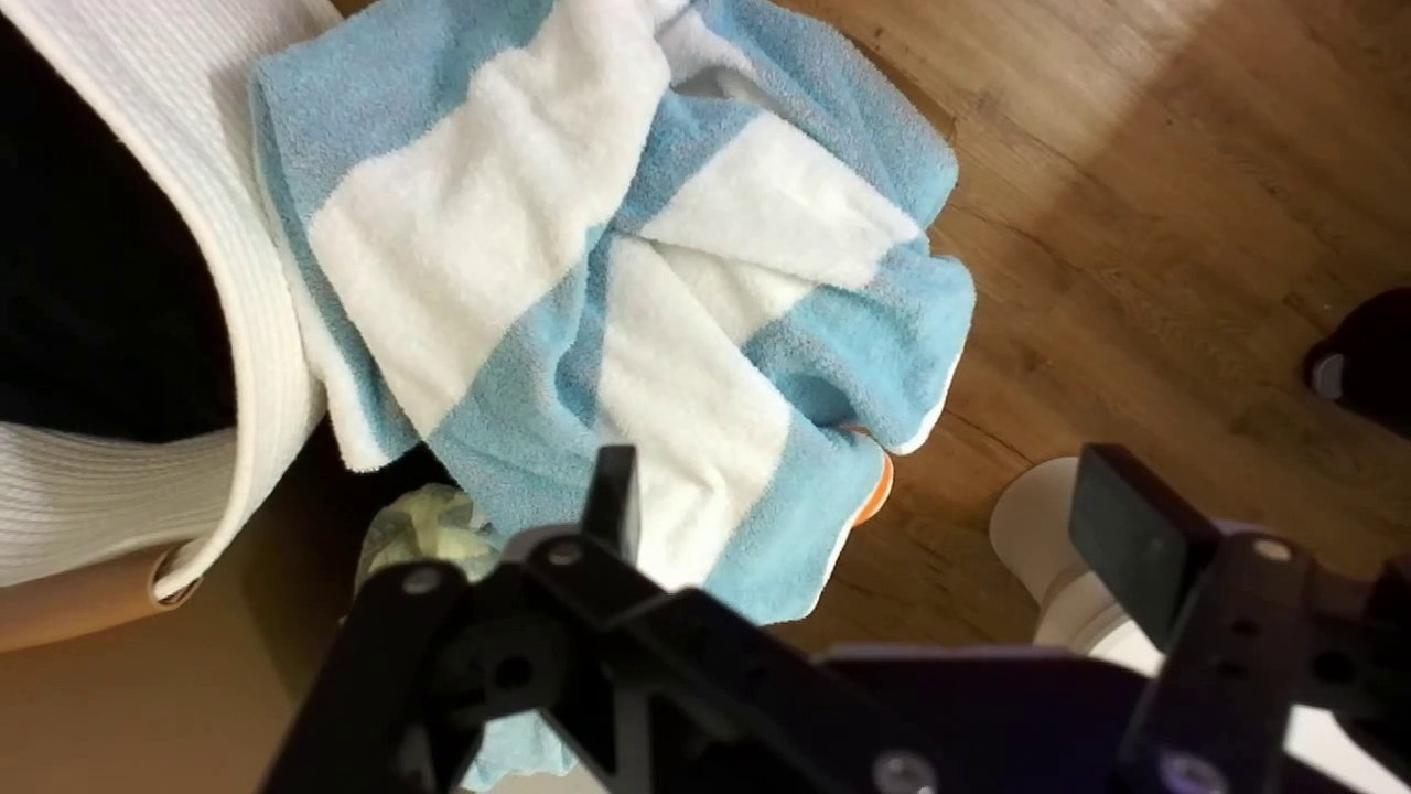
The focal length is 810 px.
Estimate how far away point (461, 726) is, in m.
0.112
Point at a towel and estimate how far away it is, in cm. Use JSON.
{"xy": [604, 191], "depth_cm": 36.2}
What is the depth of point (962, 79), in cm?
108.8
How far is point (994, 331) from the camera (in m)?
1.219
